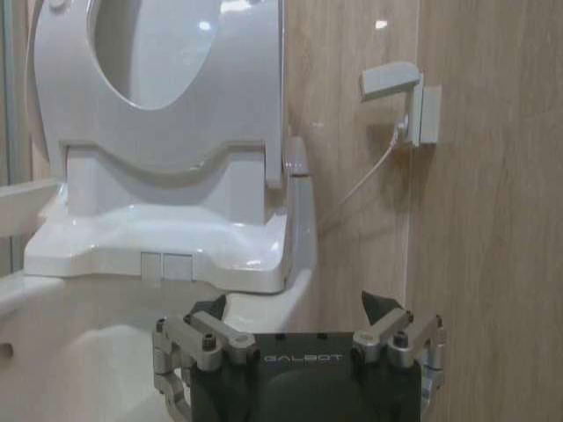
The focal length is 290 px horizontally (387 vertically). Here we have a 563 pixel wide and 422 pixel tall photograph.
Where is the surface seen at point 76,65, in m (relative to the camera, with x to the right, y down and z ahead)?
(-0.301, -0.169, 0.412)

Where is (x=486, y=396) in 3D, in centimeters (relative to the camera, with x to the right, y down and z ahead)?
(28.4, 18.6, 38.7)

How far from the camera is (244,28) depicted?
0.37 metres

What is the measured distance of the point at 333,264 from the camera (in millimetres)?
761

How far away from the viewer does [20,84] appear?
73.5 centimetres

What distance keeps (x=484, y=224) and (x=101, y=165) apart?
59.0 centimetres

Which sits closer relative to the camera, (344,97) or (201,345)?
(201,345)

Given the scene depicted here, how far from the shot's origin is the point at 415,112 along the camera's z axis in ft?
1.88

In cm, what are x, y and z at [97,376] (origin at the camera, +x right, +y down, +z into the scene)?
(-30.3, 19.5, 46.1)

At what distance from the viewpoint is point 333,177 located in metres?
0.74

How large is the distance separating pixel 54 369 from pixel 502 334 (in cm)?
62.7

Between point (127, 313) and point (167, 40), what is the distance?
1.142 ft

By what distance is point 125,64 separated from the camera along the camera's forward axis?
1.527 feet

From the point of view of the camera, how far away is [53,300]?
0.41m

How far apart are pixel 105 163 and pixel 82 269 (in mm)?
128

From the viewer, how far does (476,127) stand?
1.433ft

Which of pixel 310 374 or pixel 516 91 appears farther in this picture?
pixel 516 91

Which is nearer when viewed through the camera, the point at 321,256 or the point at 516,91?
the point at 516,91

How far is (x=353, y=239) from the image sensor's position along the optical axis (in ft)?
2.46

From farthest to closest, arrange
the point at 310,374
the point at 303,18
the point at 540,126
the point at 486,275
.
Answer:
the point at 303,18, the point at 486,275, the point at 540,126, the point at 310,374

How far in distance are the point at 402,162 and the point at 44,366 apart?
0.76m

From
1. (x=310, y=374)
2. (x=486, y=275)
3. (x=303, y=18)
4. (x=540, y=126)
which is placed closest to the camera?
(x=310, y=374)

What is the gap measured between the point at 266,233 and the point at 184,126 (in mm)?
164
